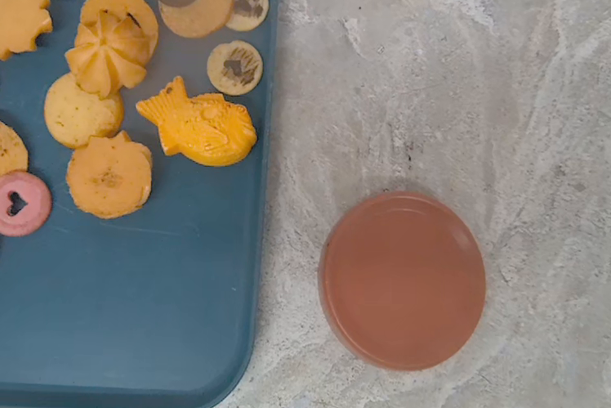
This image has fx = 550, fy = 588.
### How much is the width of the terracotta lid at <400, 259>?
That'd be about 3.3 in.

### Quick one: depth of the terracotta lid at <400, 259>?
That's 10.9 in.

